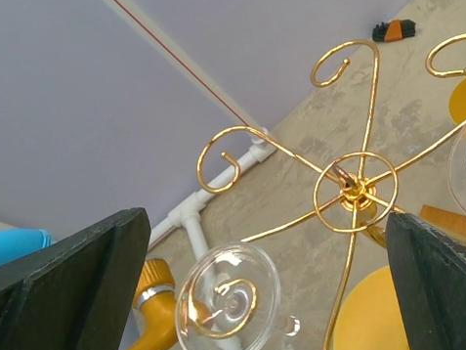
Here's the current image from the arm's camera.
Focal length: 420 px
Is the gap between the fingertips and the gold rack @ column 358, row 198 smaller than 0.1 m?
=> No.
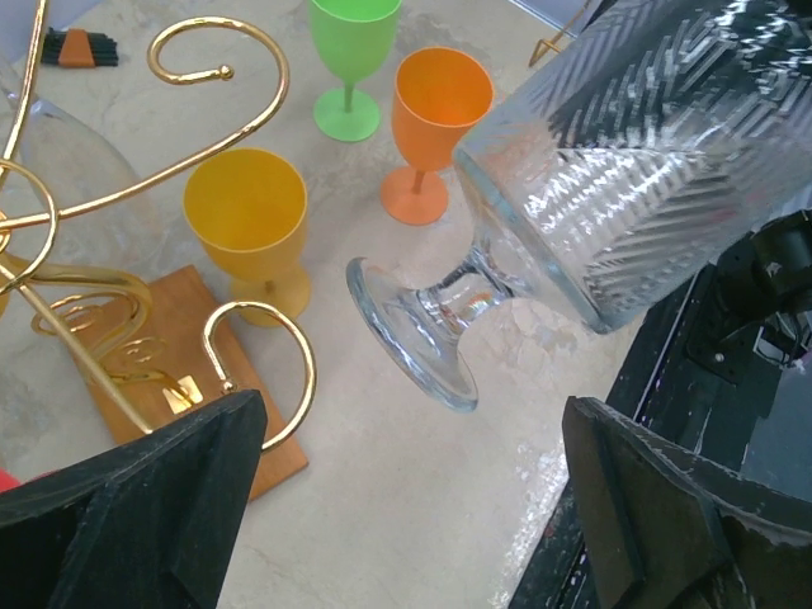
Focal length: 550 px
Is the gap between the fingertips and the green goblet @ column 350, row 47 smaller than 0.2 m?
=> No.
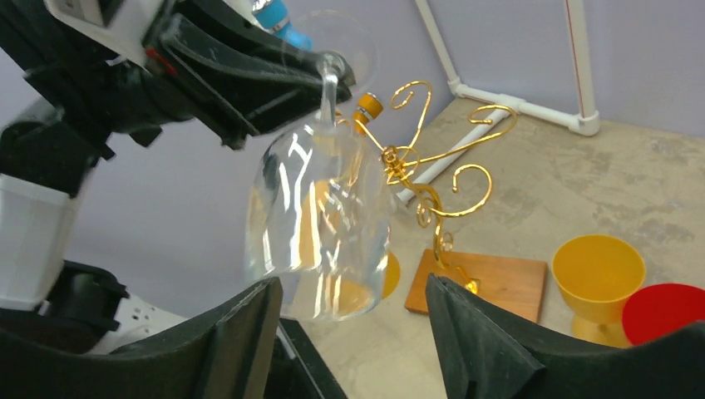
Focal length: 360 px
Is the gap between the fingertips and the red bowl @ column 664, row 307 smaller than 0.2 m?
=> No.
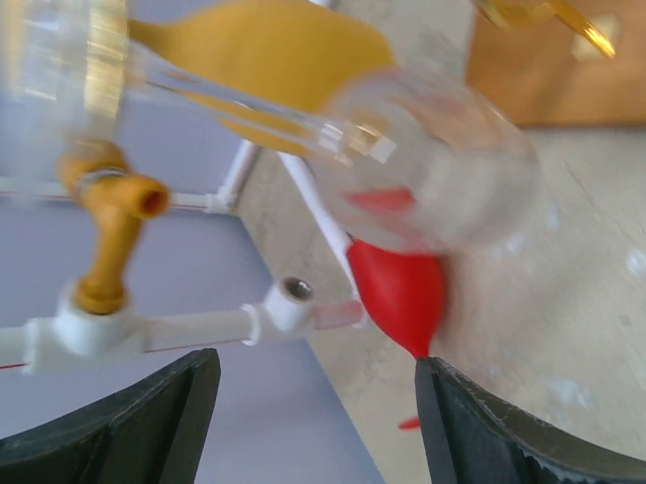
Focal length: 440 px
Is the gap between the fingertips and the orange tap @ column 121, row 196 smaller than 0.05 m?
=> No.
